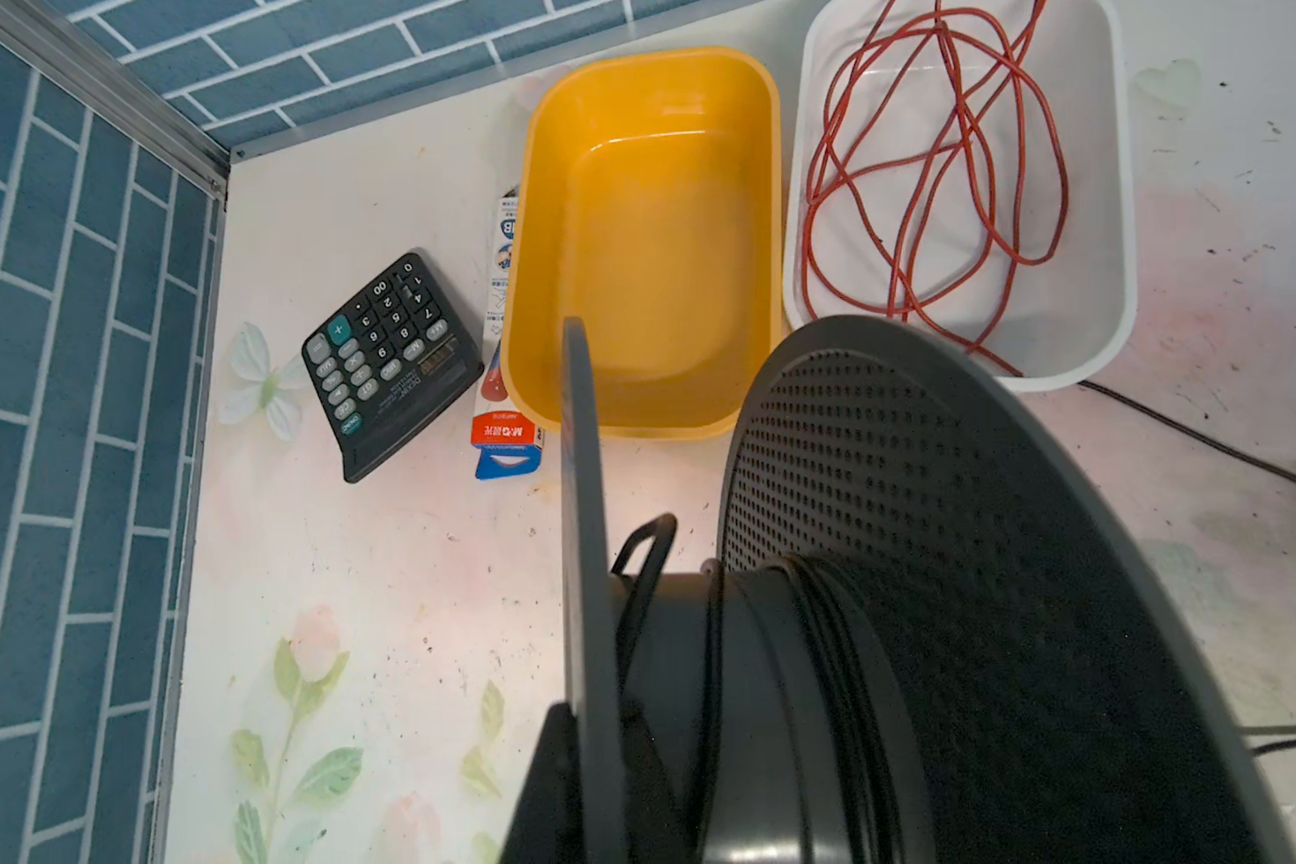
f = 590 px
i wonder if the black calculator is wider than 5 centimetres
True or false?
true
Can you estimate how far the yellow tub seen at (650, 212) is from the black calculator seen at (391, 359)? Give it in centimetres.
roughly 21.4 centimetres
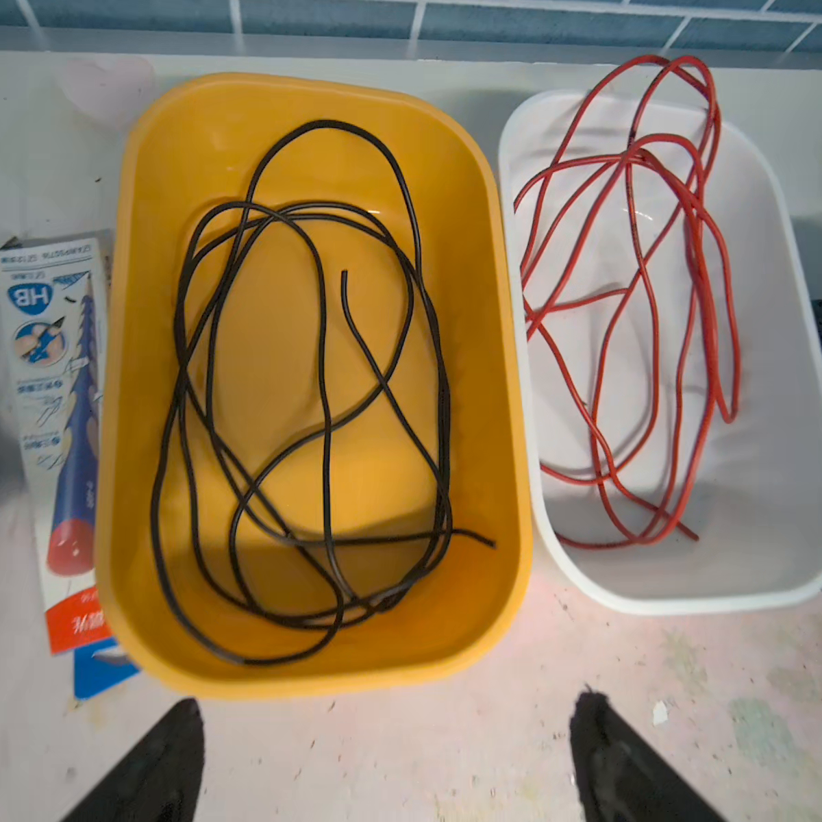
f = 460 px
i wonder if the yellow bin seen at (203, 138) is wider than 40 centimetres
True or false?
false
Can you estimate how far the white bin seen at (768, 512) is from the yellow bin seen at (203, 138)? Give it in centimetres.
roughly 34.7 centimetres
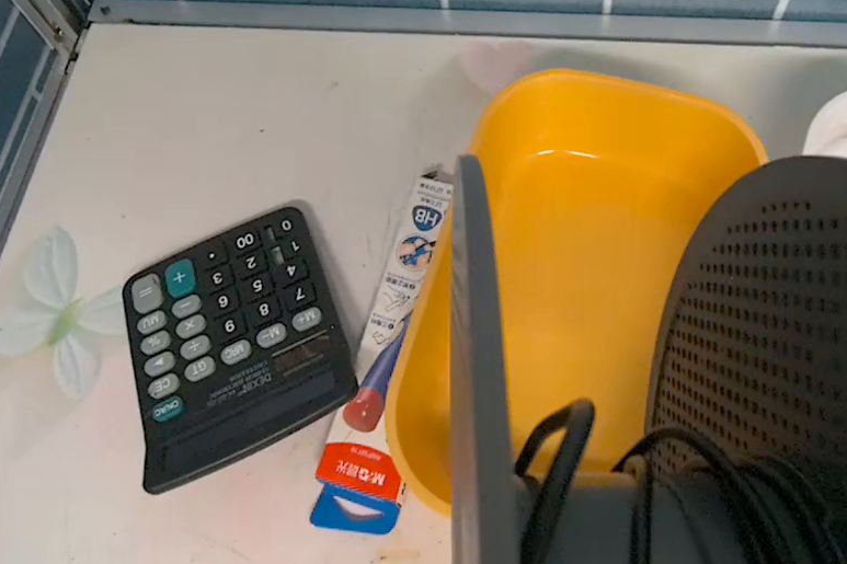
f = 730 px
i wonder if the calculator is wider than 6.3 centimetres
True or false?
true
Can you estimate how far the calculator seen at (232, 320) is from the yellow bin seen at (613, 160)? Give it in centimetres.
roughly 25.0 centimetres
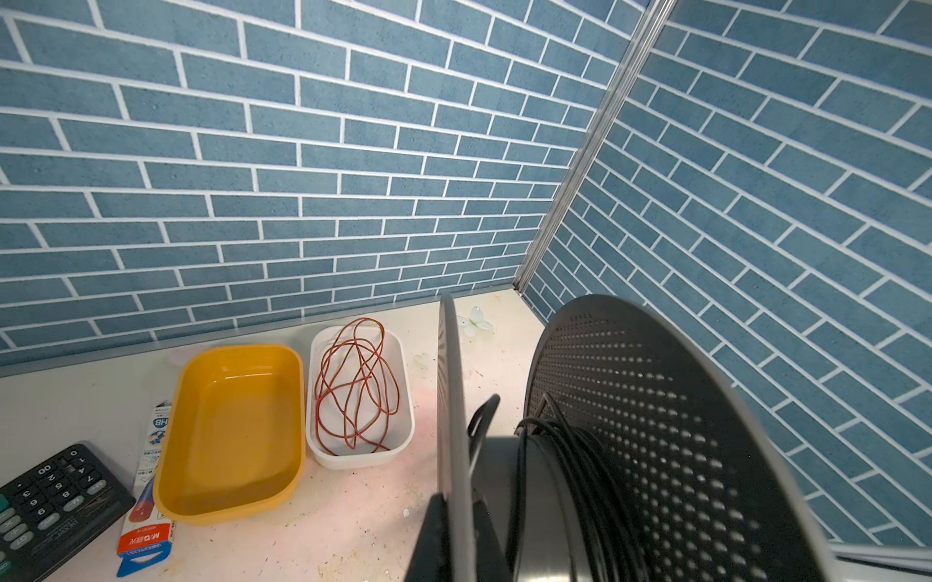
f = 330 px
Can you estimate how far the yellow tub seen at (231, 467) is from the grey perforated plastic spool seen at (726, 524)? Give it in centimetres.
roughly 57.9 centimetres
